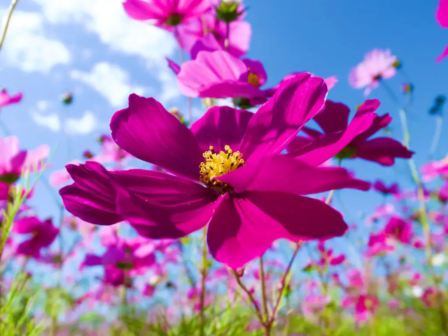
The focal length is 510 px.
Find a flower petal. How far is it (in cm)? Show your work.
Position in the image: (290, 176)
Opposite edges: (220, 176), (369, 183)
Size in pixels = sqrt((369 - 220)**2 + (183 - 176)**2) = 149 px
True size ~ 3.3 cm
Distance from the camera = focal length * true size / size in pixels = 510 * 3.3 / 149 = 11.3 cm
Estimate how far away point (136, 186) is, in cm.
13.8
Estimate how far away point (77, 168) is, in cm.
12.7
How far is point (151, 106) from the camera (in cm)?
14.1
